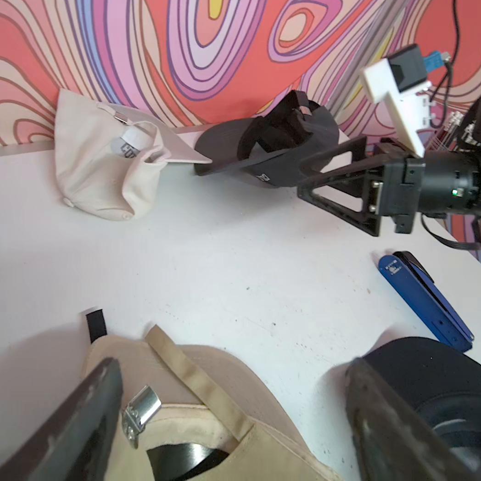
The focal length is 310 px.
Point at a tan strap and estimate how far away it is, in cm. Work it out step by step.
Location: (189, 372)
Opposite edges: (150, 330), (247, 432)
Size in pixels = √((247 − 150)² + (432 − 330)²) = 141 px
True size ≈ 12.6 cm
Distance = focal length × true size ÷ size in pixels = 310 × 12.6 ÷ 141 = 27.7 cm
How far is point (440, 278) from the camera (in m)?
0.545
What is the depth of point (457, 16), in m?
0.630
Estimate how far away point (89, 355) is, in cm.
28.0
